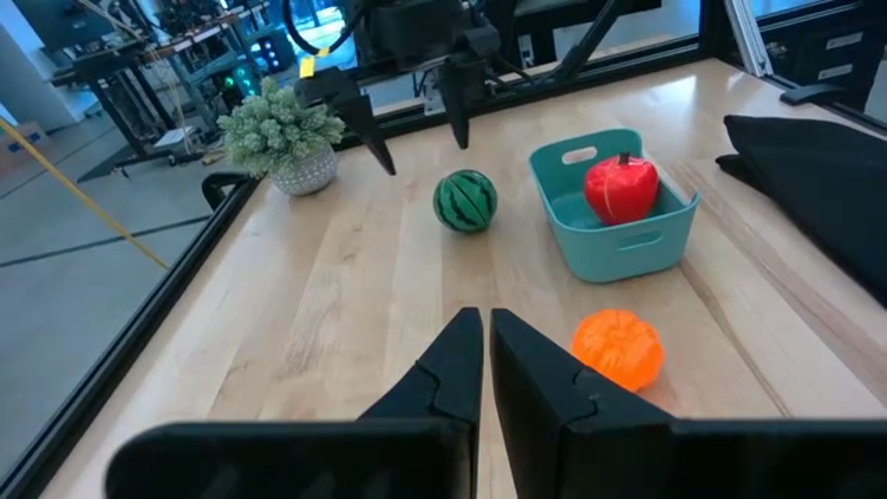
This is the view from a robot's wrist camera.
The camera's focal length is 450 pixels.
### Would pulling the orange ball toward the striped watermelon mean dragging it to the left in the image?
Yes.

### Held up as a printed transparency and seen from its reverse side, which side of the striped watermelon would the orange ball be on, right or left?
Left.

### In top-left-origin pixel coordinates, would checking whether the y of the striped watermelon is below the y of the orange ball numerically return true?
Yes.

